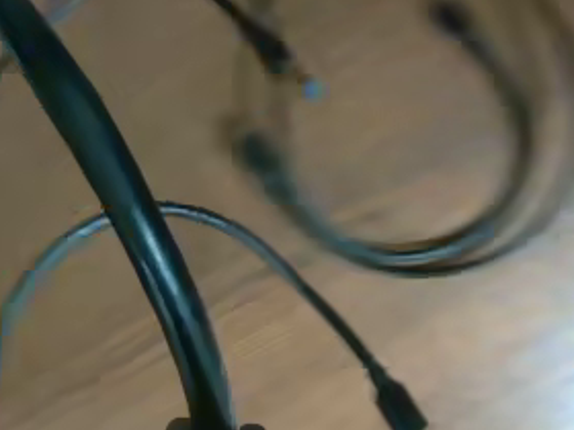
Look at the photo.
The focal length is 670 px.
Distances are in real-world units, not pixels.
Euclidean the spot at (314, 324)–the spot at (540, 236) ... 13.7 centimetres
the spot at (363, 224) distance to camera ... 39.5 centimetres
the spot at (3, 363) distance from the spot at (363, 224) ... 24.5 centimetres
